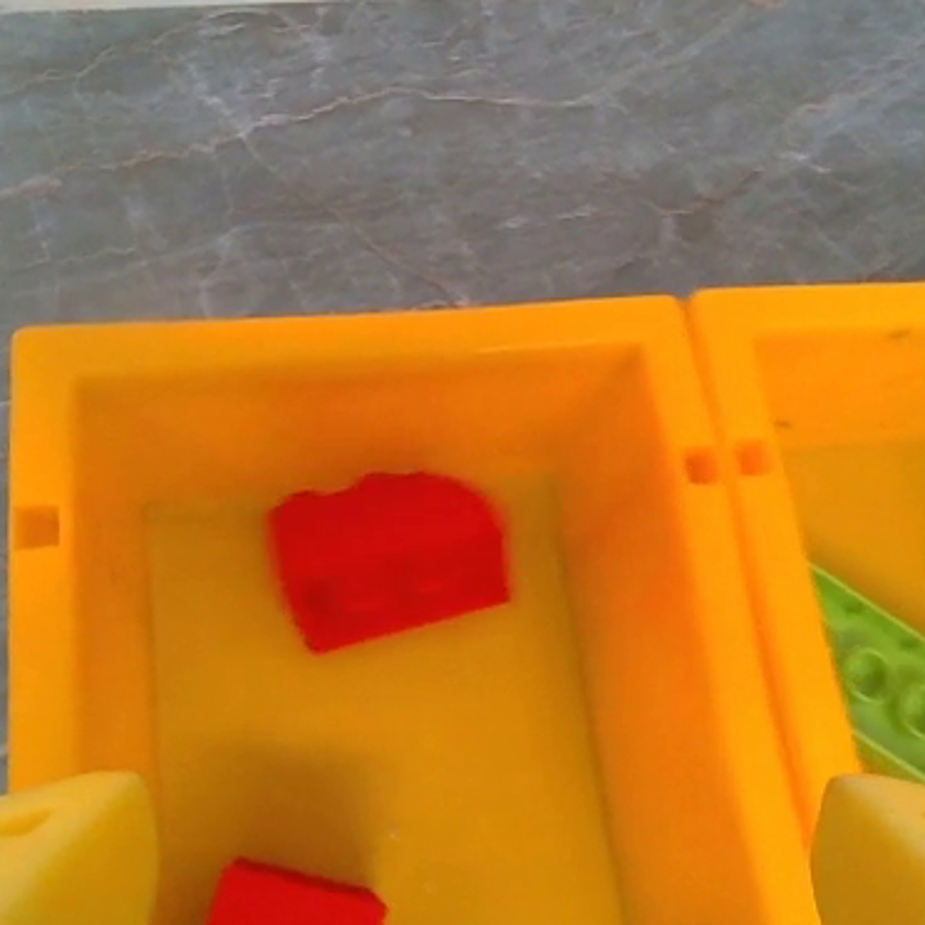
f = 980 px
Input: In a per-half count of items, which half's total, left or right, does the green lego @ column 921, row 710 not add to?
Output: left
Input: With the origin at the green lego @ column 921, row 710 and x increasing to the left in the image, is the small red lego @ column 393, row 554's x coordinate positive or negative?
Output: positive
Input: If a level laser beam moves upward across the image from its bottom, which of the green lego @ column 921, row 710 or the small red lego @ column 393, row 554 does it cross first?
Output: the green lego
